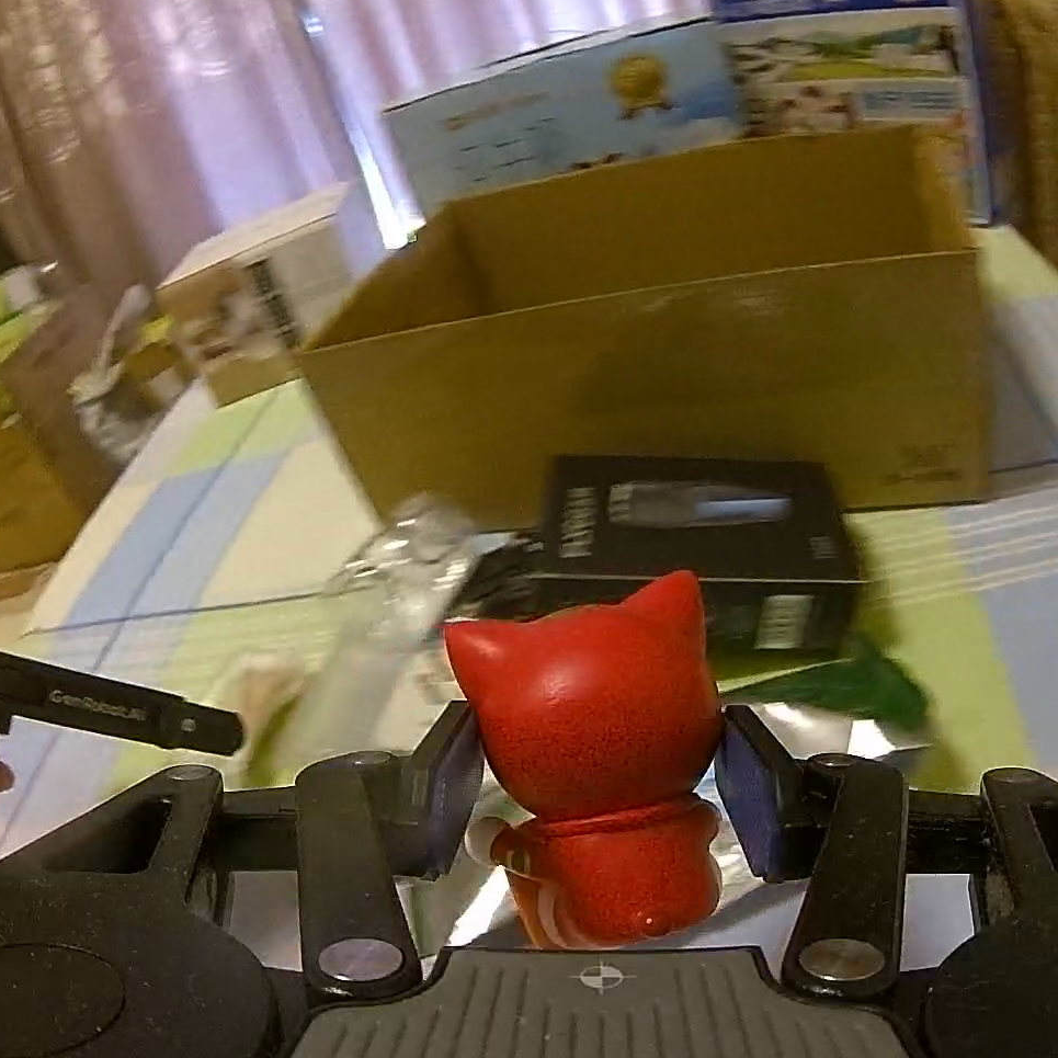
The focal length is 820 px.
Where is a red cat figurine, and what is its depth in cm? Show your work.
Position in the image: (599, 716)
Edges: (496, 777), (714, 751)
Apparent span = sqrt((714 - 496)**2 + (777 - 751)**2) = 220 px
Real span ~ 3.5 cm
Distance = focal length * real span / apparent span = 820 * 3.5 / 220 = 13.0 cm
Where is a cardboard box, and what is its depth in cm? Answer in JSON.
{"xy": [775, 300], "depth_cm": 32.2}
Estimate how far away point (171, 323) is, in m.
0.652
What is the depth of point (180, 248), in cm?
159.8
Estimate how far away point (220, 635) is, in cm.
45.0
